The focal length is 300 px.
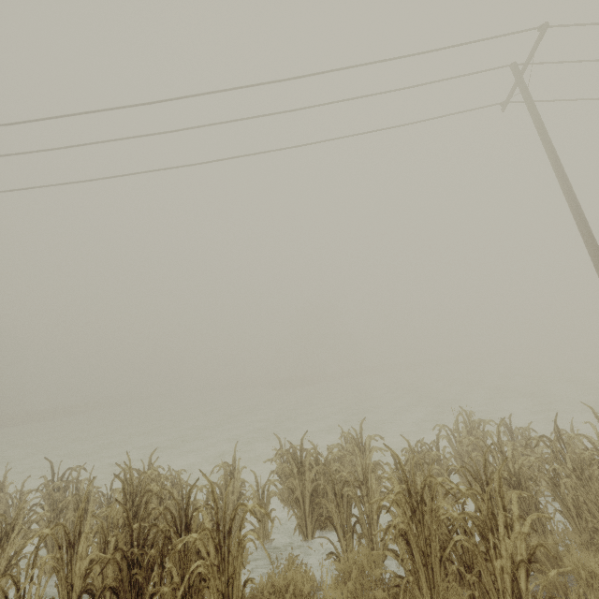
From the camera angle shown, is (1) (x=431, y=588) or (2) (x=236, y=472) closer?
(1) (x=431, y=588)

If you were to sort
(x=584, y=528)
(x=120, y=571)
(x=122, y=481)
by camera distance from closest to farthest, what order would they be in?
1. (x=120, y=571)
2. (x=122, y=481)
3. (x=584, y=528)

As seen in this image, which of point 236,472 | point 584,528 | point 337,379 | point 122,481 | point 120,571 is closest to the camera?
point 120,571

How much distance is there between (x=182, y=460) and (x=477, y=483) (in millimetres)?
14066

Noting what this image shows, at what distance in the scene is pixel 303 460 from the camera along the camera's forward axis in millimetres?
6086

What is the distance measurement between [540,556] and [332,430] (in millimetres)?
13178

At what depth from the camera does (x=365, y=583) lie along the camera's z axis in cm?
368

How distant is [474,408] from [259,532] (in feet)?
53.8

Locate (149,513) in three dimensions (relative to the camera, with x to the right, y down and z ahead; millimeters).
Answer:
(-1883, 2681, 3754)

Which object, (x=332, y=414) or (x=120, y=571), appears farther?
(x=332, y=414)

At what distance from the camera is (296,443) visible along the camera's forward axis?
48.6 feet

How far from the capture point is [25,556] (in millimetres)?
5105

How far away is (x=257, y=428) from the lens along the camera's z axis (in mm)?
20750

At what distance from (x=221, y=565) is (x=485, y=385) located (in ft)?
103

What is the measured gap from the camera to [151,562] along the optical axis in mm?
2916

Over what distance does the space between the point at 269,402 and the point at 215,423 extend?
1017 centimetres

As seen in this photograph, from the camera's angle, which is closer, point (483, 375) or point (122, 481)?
point (122, 481)

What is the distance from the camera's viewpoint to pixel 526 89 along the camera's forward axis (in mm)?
9953

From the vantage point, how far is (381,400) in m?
26.8
